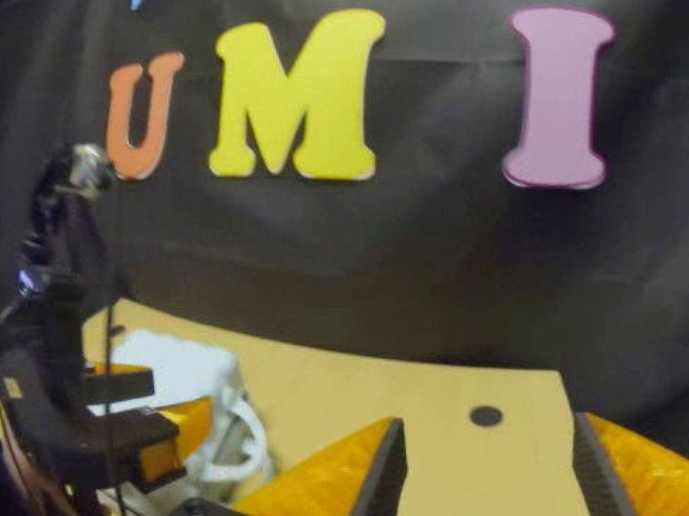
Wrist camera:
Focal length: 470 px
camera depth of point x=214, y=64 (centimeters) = 82.6
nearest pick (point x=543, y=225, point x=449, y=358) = point x=543, y=225
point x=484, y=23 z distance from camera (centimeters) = 64.7
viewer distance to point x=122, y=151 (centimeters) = 97.2
